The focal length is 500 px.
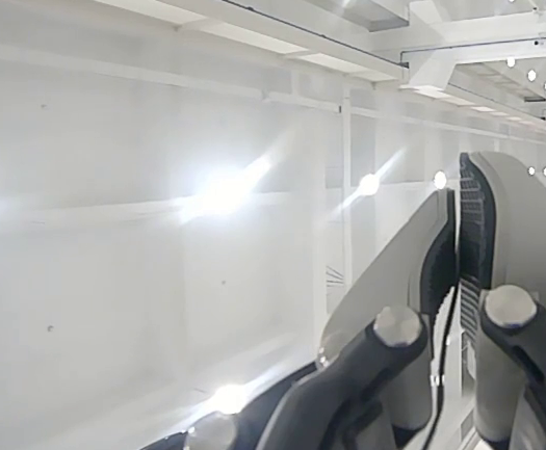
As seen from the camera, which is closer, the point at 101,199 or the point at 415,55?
the point at 101,199

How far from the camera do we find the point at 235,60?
12.991 feet

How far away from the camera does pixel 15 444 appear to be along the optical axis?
3.347 meters

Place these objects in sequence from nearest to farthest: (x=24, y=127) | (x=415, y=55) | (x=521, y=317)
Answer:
(x=521, y=317) < (x=24, y=127) < (x=415, y=55)

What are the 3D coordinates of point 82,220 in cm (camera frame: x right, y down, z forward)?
(-109.8, -4.6, 343.3)

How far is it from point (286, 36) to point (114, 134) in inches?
54.89

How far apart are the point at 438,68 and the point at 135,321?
3.713m

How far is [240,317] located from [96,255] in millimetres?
1190

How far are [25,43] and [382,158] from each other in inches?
119.66

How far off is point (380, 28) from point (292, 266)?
2.657 meters

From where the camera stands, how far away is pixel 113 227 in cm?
354.3

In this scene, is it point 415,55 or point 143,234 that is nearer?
point 143,234

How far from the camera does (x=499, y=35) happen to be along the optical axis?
15.425 feet

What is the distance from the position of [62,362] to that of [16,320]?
0.380 metres

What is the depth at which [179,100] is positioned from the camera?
3733 mm

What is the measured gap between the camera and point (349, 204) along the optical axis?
466.1 centimetres

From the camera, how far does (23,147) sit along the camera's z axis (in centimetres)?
324.9

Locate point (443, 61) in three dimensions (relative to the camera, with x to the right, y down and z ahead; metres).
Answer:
(1.806, -1.781, 4.959)

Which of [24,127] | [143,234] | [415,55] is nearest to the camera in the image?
[24,127]

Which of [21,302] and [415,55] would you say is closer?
[21,302]

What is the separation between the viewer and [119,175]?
3.562 metres

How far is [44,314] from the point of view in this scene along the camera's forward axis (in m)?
3.383

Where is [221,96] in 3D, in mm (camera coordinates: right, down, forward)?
(-353, -981, 3901)
